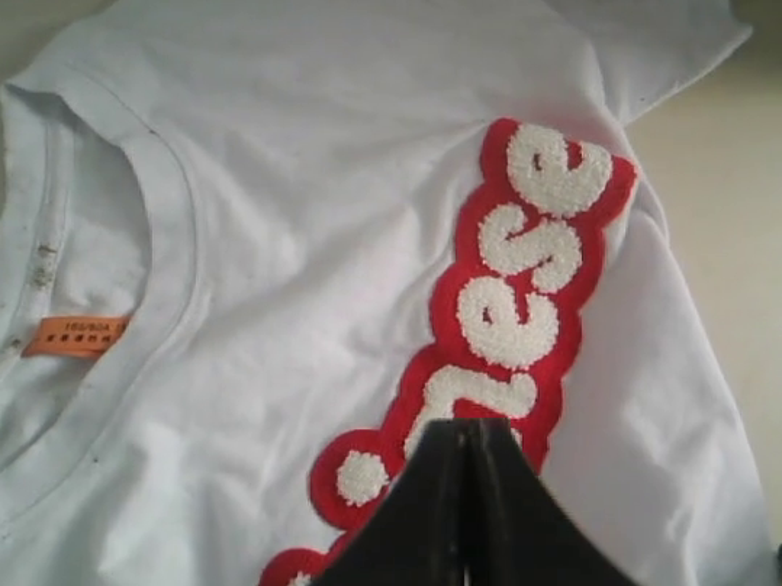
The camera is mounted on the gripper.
Prompt: Compared with the T-shirt at pixel x=353, y=190, is the tag further right or left in the photo? Format: JSON
Response: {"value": "left"}

Prompt: which way does the T-shirt at pixel x=353, y=190 move in the image to get to the tag, up or down? Format: JSON
Response: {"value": "down"}

Prompt: Would a 3 centimetres gap between the fingers be too small for the tag? Format: JSON
Response: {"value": false}

